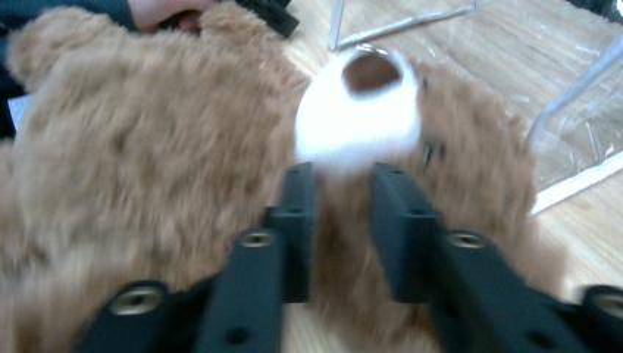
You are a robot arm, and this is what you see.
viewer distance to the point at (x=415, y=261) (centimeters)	8
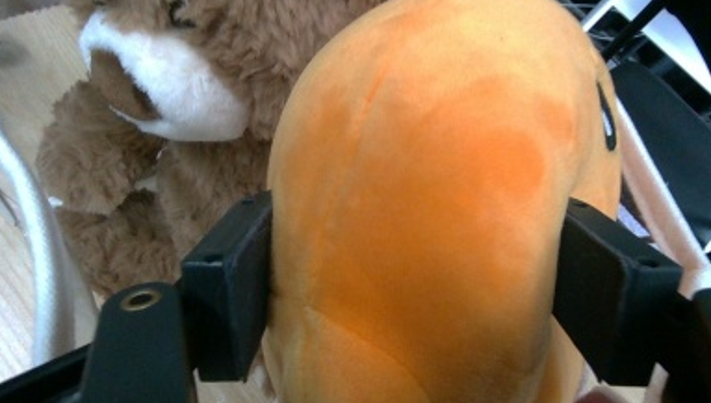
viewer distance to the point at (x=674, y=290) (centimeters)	6
